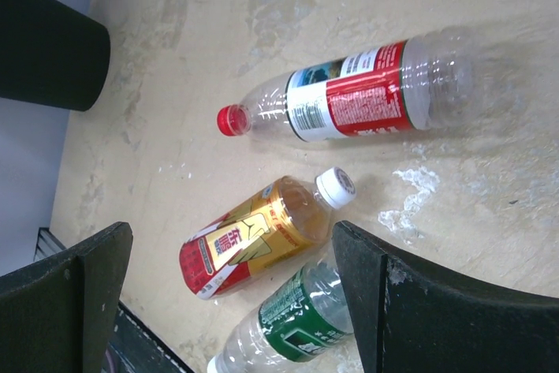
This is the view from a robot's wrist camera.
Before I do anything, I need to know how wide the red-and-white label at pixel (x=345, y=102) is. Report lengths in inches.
roughly 2.2 in
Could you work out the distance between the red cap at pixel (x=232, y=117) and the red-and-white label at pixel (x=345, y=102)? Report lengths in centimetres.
roughly 13.1 cm
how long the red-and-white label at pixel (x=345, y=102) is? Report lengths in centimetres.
roughly 8.5 cm
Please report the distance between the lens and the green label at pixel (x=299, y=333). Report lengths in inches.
roughly 9.9 in
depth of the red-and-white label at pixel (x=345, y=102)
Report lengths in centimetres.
roughly 24.2 cm
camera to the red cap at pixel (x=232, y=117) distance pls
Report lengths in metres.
roughly 0.344 m
